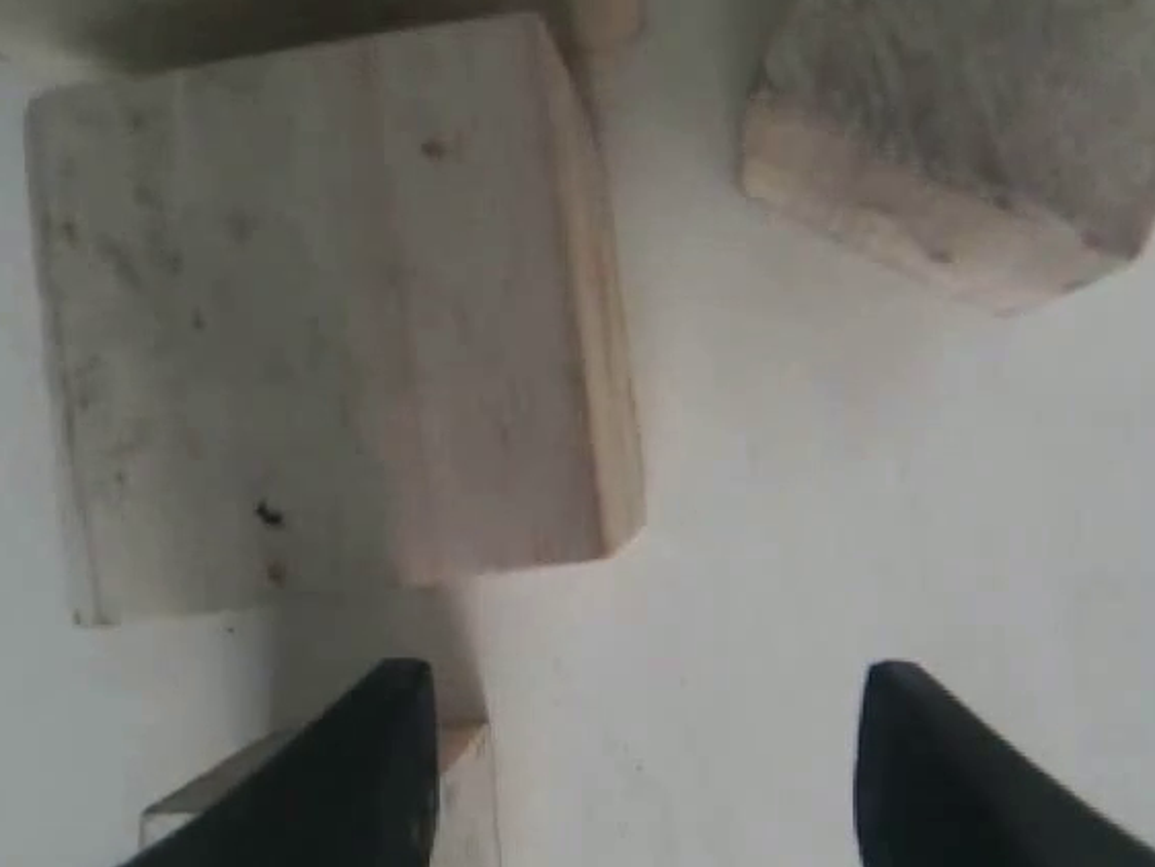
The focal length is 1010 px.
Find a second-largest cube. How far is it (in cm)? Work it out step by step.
Pixel: (321, 309)
Opposite edges: (285, 52), (366, 580)
Span in the image = √((366 − 285)² + (580 − 52)²) = 534 px
Real span ≈ 5.7 cm
Distance from the camera = focal length × real span ÷ span in the image = 1010 × 5.7 ÷ 534 = 10.8 cm
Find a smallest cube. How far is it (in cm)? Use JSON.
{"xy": [465, 865], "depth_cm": 14.5}
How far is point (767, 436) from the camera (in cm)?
16.4
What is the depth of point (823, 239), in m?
0.164
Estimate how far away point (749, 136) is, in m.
0.135
